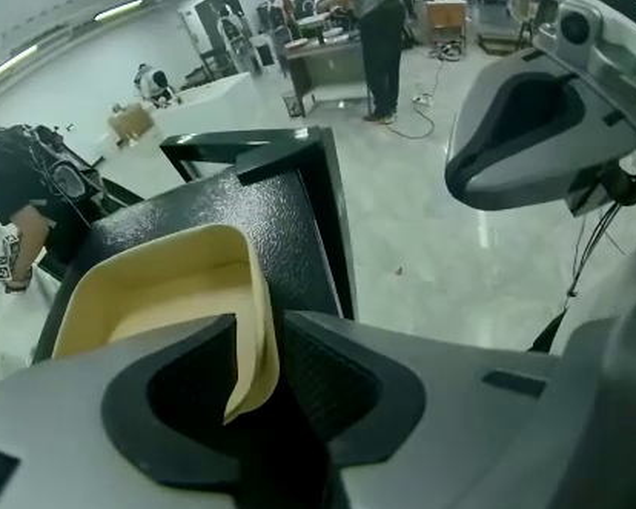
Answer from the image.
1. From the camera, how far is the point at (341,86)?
Approximately 2.12 m.
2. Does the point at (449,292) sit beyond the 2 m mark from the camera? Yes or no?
No.
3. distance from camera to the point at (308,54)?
Depth: 1.64 m.
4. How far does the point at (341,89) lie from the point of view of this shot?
The point at (341,89) sits about 2.15 m away.
